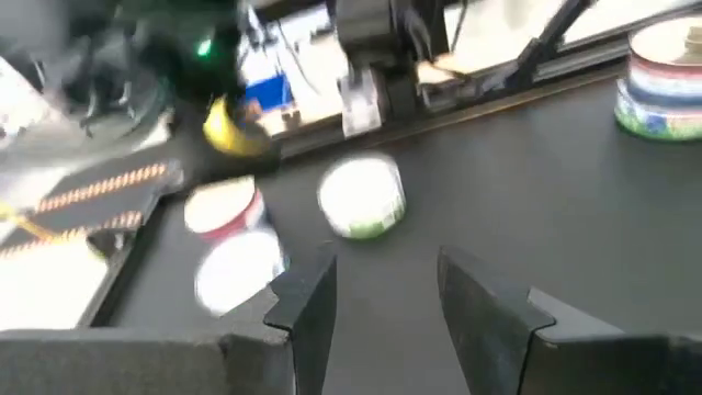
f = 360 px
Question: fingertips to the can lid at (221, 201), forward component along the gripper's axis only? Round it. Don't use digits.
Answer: Twenty-five centimetres

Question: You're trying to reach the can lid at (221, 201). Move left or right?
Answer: Left

